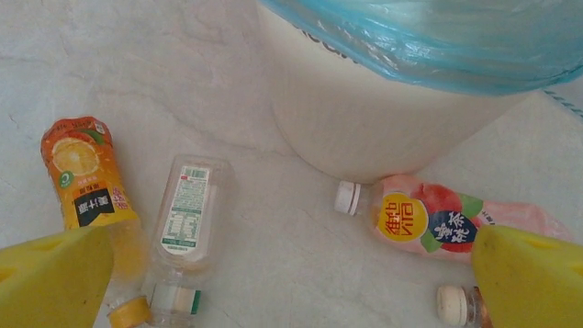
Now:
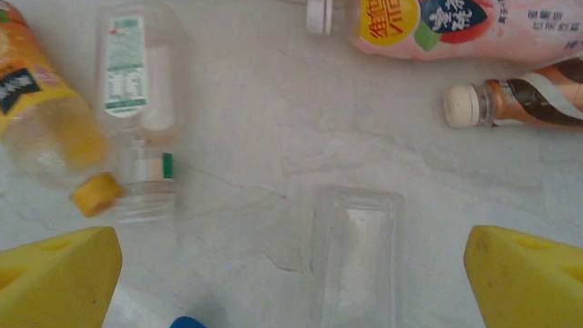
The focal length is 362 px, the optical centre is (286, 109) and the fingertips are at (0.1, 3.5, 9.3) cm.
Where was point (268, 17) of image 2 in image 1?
[303, 182]
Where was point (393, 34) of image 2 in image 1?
[404, 234]
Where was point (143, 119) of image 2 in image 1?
[189, 259]
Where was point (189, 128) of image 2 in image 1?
[219, 265]
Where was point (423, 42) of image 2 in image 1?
[427, 245]
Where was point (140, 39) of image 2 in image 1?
[203, 189]
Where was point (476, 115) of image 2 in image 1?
[463, 318]
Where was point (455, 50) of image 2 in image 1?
[452, 256]
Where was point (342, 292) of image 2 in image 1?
out of view
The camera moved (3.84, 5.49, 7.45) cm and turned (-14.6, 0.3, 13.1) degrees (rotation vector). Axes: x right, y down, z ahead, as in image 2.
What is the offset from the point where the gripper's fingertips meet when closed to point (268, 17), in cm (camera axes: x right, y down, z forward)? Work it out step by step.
Same point in image 1: (303, 182)
Lens distortion: small
Without the rotation = (303, 182) rotated by (14.6, -0.3, -13.1) degrees = (306, 84)
Parallax in y = 84 - 17 = 67 px
Pixels from centre = 84 - 109 = -25 px
Depth = (focal length * move down - pixels from centre * move ahead) / parallax = (362 * 5.49 - (-25) * 7.45) / 67 = (1987.38 - (-186.25)) / 67 = 2173.63 / 67 = 32.4 cm
Right of the camera = (x - centre x) * depth / focal length = (268 - 286) * 32.4 / 362 = -1.6 cm
Down from the camera = (y - centre y) * depth / focal length = (17 - 109) * 32.4 / 362 = -8.2 cm
Offset = (right, down, depth) - fingertips = (-1.6, -8.2, 32.4) - (0.1, 3.5, 9.3) = (-1.7, -11.7, 23.1) cm
Would the fingertips close on that exact spot? no
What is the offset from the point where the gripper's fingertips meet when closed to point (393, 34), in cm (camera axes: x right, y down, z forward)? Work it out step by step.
Same point in image 1: (404, 234)
Lens distortion: small
Without the rotation = (404, 234) rotated by (14.6, -0.3, -13.1) degrees = (411, 110)
Parallax in y = 110 - 34 = 76 px
Pixels from centre = 110 - 109 = 1 px
Depth = (focal length * move down - pixels from centre * move ahead) / parallax = (362 * 5.49 - 1 * 7.45) / 76 = (1987.38 - 7.45) / 76 = 1979.93 / 76 = 26.1 cm
Right of the camera = (x - centre x) * depth / focal length = (393 - 286) * 26.1 / 362 = 7.7 cm
Down from the camera = (y - centre y) * depth / focal length = (34 - 109) * 26.1 / 362 = -5.4 cm
Offset = (right, down, depth) - fingertips = (7.7, -5.4, 26.1) - (0.1, 3.5, 9.3) = (7.6, -8.9, 16.8) cm
Would the fingertips close on that exact spot? no
